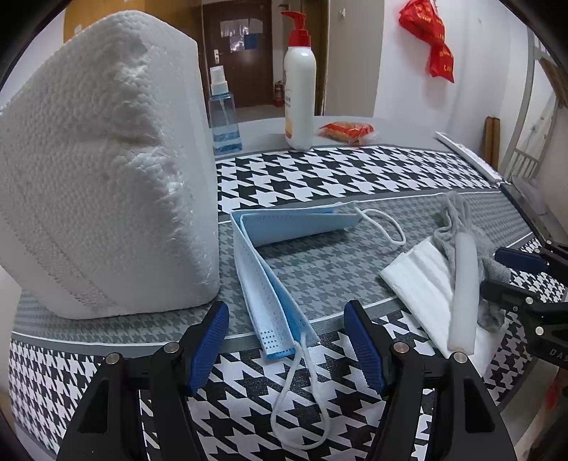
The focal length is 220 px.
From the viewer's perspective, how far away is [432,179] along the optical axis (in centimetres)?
24.5

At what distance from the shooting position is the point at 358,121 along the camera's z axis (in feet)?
1.27

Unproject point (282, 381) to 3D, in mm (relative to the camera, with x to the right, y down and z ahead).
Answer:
(-2, 77, 107)

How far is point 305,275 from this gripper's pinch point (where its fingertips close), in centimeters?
3.0

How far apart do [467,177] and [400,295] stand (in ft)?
1.01

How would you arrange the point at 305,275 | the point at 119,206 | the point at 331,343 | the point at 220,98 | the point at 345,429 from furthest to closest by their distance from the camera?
the point at 220,98 → the point at 305,275 → the point at 331,343 → the point at 345,429 → the point at 119,206

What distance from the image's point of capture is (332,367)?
11.1cm

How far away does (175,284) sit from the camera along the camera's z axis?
10.9 cm

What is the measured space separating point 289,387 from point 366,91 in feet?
5.00

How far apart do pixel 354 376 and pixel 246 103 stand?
12.655 ft

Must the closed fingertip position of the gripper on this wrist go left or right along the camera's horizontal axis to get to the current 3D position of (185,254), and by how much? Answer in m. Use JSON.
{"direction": "left", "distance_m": 0.048}

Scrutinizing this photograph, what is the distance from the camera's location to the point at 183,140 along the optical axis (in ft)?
0.30

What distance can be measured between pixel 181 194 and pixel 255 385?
107 mm

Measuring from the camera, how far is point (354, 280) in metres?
0.15

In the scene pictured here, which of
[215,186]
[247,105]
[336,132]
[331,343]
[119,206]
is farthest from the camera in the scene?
[247,105]

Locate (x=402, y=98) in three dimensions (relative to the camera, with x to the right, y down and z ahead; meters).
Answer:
(0.736, -0.940, 1.000)

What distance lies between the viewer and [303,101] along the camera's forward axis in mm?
223

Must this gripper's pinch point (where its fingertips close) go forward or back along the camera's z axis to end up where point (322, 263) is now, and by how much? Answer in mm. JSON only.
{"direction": "forward", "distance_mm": 29}

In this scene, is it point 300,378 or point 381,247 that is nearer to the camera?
point 300,378

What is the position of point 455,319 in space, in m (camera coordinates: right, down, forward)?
(0.126, 0.054, 0.118)

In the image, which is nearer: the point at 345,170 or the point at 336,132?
the point at 345,170

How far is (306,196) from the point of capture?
0.692ft

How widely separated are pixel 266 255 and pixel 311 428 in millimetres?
124

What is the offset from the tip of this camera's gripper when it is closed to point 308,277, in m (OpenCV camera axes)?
(0.016, -0.013, 0.021)

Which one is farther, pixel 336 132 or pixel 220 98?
pixel 336 132

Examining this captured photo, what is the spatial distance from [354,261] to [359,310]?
0.06m

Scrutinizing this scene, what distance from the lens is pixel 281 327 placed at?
10.8cm
